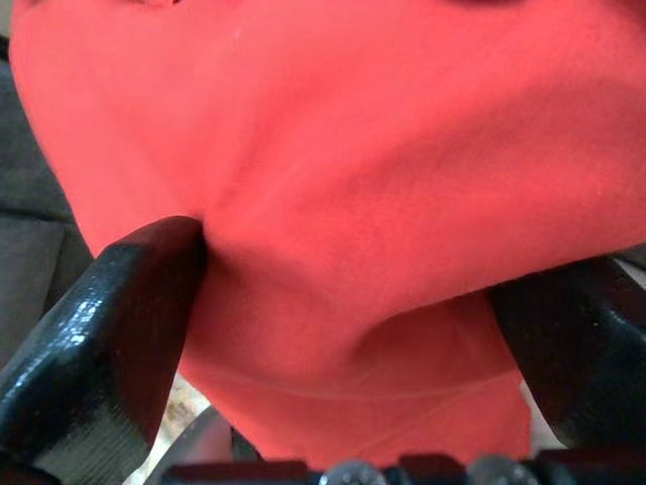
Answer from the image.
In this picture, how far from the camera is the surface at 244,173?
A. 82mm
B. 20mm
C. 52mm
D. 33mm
A.
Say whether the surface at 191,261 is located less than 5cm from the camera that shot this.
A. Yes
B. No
B.
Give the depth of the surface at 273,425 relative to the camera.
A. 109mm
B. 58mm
A.
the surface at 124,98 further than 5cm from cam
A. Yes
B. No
A.
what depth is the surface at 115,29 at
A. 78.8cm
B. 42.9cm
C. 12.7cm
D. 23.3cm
C.
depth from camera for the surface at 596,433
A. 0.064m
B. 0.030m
A.
